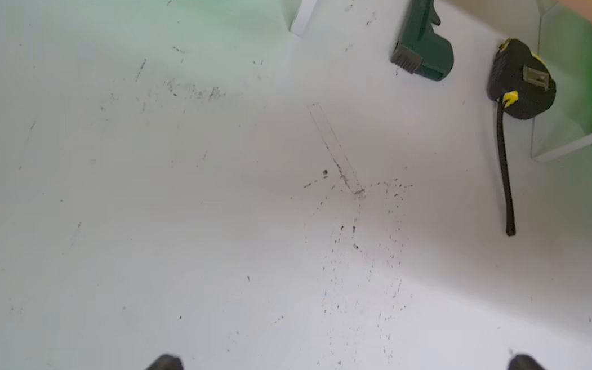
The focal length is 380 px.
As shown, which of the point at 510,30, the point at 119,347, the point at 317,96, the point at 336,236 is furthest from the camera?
the point at 510,30

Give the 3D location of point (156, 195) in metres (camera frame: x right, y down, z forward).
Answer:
(-0.097, 0.006, 0.288)

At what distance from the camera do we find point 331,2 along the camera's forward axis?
367 millimetres

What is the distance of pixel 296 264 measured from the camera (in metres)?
0.296

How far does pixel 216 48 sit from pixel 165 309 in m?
0.195

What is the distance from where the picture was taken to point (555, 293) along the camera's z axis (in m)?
0.343

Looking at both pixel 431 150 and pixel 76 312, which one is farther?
pixel 431 150

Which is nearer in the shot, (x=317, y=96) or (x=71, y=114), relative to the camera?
(x=71, y=114)

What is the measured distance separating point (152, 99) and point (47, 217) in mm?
101

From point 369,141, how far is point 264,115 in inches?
3.79

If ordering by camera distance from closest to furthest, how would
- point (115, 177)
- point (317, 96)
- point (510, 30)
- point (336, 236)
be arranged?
1. point (115, 177)
2. point (336, 236)
3. point (317, 96)
4. point (510, 30)

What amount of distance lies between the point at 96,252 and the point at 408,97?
285mm

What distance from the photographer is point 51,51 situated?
297 mm

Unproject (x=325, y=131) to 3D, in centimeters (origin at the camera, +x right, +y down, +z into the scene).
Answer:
(2.9, -4.5, 33.0)

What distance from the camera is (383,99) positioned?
352 millimetres

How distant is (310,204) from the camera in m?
0.310

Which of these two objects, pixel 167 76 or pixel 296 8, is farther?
pixel 296 8

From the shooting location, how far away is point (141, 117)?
0.299 meters

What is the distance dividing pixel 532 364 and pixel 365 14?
35.5 centimetres

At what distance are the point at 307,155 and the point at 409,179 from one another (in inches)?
3.82

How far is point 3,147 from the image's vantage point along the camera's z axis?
0.275 m

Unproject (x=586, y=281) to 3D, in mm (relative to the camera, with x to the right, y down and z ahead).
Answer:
(300, 93, 355)

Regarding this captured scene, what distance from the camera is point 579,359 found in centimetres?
33.1
